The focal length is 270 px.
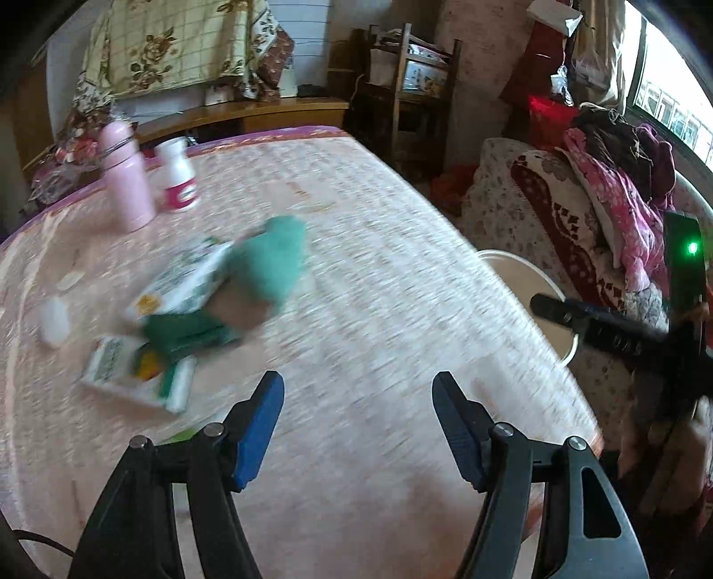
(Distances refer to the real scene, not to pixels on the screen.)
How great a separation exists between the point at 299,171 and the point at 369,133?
1202 millimetres

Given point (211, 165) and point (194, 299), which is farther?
point (211, 165)

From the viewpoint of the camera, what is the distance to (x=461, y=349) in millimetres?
241

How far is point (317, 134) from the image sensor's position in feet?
1.901

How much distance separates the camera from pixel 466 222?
1.019 meters

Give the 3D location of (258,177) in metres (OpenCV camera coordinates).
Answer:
(-0.165, -0.217, 0.408)

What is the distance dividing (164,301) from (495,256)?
1.781 ft

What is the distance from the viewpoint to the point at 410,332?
0.248 metres

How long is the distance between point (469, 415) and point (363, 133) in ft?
5.575

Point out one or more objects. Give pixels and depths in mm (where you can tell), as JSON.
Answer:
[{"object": "pink-clothed table", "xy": [379, 275], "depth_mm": 289}, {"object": "wooden chair", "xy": [410, 89], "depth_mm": 1071}, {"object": "red label", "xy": [178, 196], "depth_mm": 308}, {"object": "dark green box", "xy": [187, 331], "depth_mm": 168}, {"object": "pink bottle", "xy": [125, 178]}, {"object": "green rag", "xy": [271, 258], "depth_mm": 219}]

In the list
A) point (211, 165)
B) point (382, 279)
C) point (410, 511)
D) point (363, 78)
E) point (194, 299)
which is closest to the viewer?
point (410, 511)

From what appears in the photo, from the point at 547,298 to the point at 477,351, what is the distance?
3.63 inches

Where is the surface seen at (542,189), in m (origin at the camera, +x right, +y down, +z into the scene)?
(0.546, -0.339, 0.612)

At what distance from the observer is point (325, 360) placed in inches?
8.69

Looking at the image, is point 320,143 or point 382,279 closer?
point 382,279

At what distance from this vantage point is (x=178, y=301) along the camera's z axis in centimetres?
19.6

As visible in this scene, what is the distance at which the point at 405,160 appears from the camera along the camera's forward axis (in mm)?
1306

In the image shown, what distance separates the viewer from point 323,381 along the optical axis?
209 millimetres
